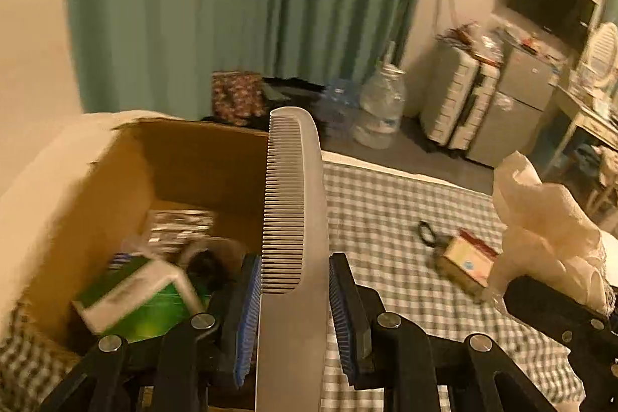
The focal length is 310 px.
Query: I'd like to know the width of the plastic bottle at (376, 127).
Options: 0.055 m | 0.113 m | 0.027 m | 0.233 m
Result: 0.233 m
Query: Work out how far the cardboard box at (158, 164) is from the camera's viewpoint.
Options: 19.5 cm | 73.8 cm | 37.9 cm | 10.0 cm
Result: 37.9 cm
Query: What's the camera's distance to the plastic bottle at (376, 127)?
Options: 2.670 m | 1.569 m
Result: 1.569 m
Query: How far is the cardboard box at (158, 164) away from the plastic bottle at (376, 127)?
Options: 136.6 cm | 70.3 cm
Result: 136.6 cm
